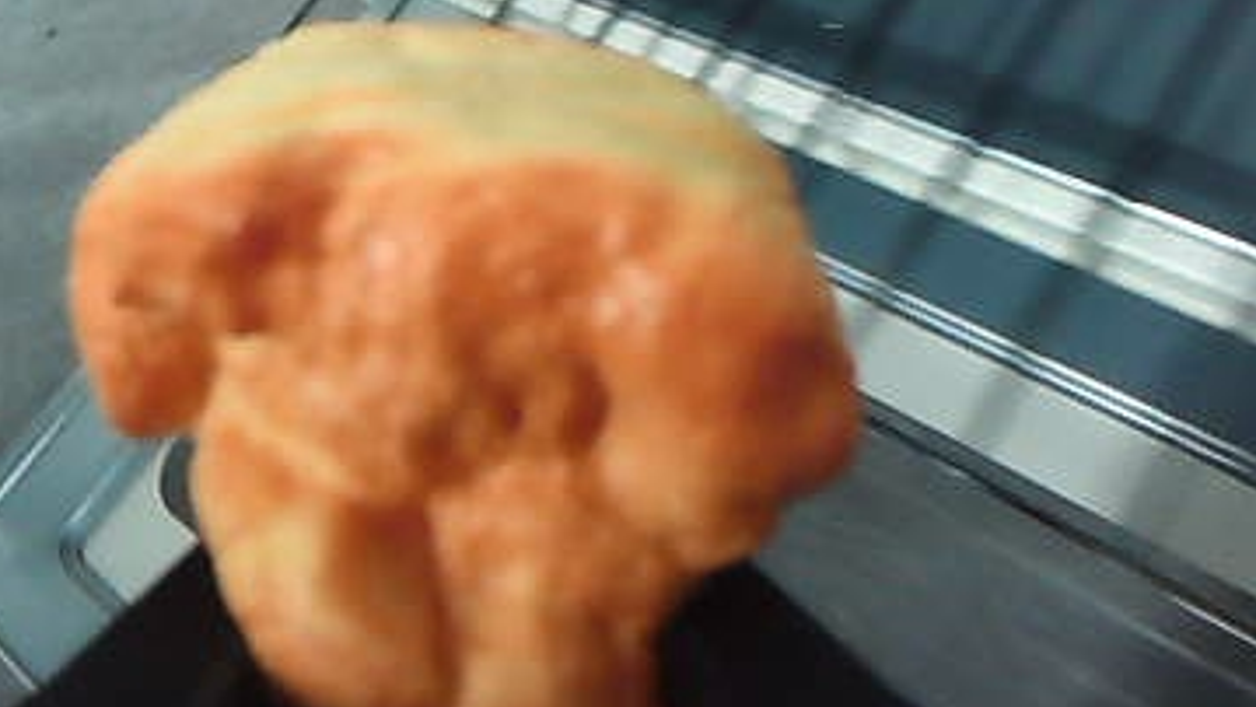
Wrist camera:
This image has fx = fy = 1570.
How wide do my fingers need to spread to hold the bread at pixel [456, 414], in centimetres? about 3.8 cm
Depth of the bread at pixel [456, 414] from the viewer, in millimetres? about 83 mm
